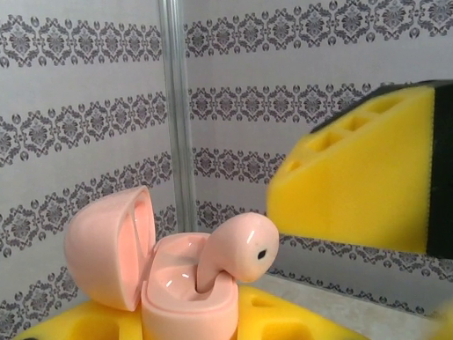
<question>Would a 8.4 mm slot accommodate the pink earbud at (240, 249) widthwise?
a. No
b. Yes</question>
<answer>a.</answer>
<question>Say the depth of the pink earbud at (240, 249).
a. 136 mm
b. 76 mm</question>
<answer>b.</answer>
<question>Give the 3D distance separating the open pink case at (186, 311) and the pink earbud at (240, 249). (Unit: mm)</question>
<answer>20 mm</answer>
